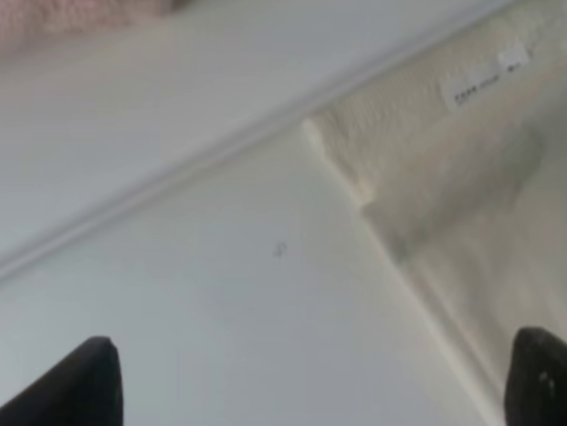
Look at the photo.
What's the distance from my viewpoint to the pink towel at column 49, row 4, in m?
Approx. 0.150 m
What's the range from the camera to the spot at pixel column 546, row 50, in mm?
Approx. 182 mm
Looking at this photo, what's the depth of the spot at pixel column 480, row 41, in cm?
Approx. 18.3 cm
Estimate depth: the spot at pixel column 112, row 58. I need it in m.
Approx. 0.188 m
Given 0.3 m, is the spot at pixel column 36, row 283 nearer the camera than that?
Yes
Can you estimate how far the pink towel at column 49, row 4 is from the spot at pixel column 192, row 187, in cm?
Approx. 6.5 cm
